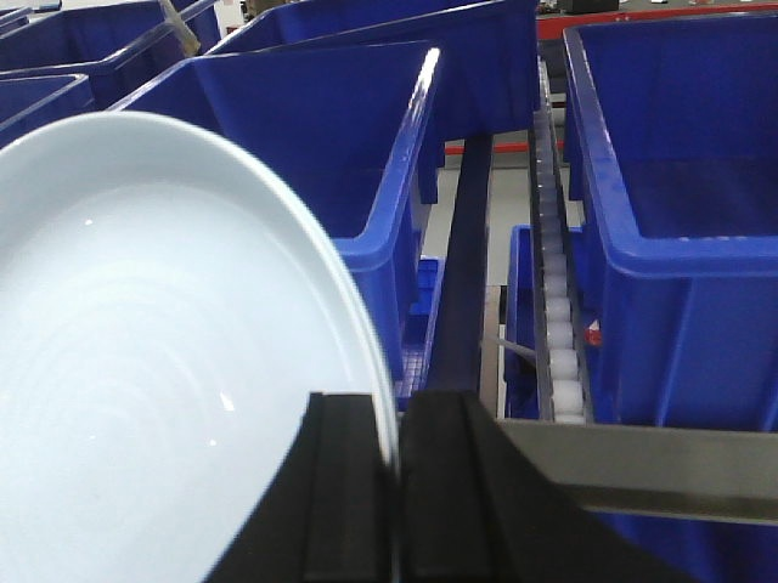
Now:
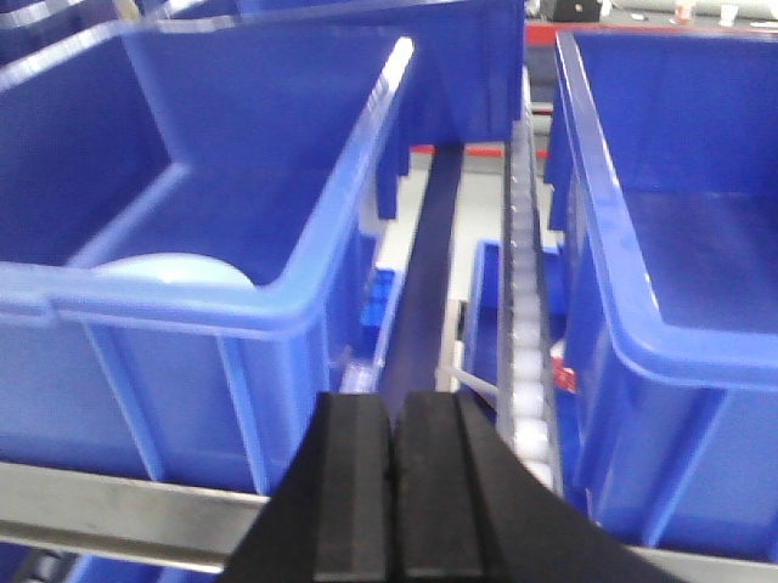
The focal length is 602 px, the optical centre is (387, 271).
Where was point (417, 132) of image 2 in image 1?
[450, 127]
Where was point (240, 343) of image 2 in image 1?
hidden
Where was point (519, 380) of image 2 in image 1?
[552, 322]
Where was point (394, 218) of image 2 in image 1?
[436, 203]
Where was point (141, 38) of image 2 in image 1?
[210, 64]
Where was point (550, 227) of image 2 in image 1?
[570, 198]
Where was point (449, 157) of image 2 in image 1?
[479, 146]
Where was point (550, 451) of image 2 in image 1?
[579, 371]
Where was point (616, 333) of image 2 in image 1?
[608, 249]
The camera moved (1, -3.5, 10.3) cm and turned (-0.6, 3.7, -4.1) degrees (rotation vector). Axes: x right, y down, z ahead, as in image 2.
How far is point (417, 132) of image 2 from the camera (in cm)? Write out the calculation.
Same point in image 1: (450, 127)
Lens distortion: small
Corrected for the turn = (450, 127) rotated by (0.6, -3.7, 4.1) degrees = (421, 125)
Disparity in y = 125 - 132 = -7 px, too small to triangulate
Depth ≈ 72.3 cm
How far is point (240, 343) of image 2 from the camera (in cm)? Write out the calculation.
Same point in image 1: hidden, so can't triangulate
Depth ≈ 30.2 cm
